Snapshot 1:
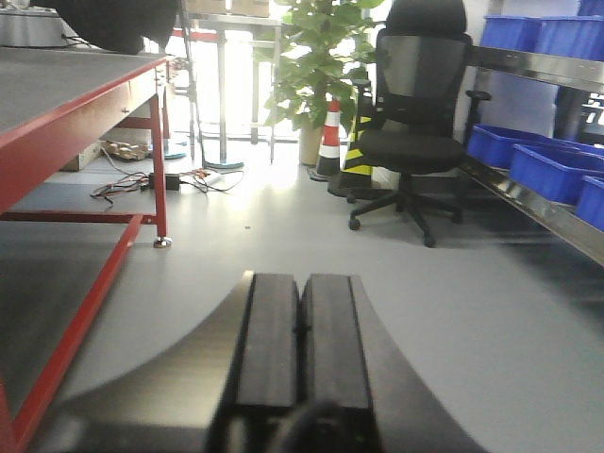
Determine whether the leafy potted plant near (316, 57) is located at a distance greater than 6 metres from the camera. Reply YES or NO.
NO
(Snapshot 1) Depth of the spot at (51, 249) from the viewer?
1.96 metres
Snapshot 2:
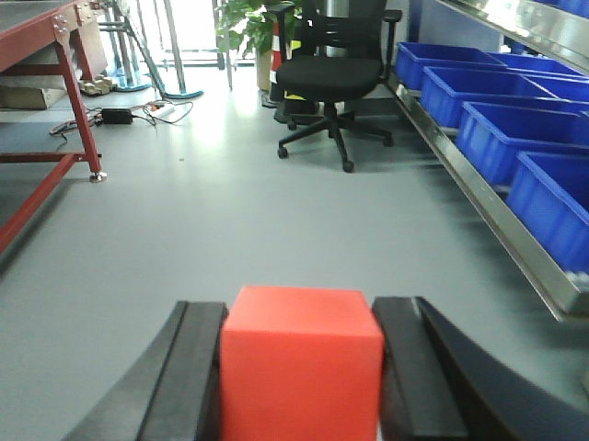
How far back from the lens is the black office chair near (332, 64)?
2.28 metres
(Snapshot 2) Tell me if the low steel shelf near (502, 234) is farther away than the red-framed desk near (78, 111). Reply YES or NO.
NO
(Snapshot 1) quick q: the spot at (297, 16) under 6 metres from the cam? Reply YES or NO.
YES
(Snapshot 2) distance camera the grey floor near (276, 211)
1.97 metres
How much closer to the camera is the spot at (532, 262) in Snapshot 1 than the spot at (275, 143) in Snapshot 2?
0.46 metres
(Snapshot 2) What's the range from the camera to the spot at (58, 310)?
1.50 metres
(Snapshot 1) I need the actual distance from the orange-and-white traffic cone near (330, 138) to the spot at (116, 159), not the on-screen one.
1.45 metres
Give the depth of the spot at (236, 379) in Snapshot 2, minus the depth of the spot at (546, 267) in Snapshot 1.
-1.97 metres
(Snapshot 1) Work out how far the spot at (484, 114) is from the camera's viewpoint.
2.71 metres
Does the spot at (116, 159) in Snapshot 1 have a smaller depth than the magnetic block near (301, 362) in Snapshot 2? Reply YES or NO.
NO
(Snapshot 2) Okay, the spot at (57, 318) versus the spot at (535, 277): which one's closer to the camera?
the spot at (535, 277)
